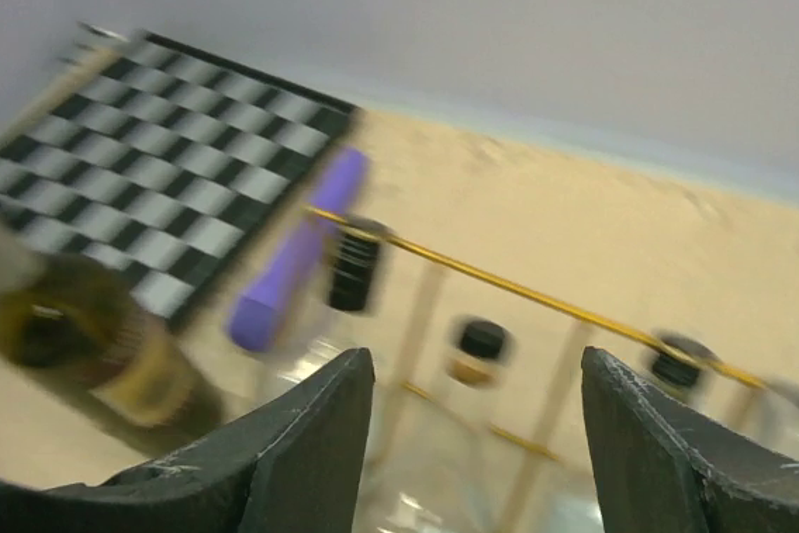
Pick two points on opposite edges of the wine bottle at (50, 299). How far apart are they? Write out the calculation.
Real size ≈ 6.8 cm
Edges: (9, 361), (81, 255)
Size in pixels = sqrt((81 - 9)^2 + (361 - 255)^2) = 128 px
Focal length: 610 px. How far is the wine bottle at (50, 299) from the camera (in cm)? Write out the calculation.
Depth = focal length * real size / size in pixels = 610 * 6.8 / 128 = 32.4 cm
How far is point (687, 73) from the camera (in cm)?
57.3
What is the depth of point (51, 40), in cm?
76.2
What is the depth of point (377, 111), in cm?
69.3
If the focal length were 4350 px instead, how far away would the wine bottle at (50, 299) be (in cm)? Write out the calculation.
Depth = focal length * real size / size in pixels = 4350 * 6.8 / 128 = 231.1 cm
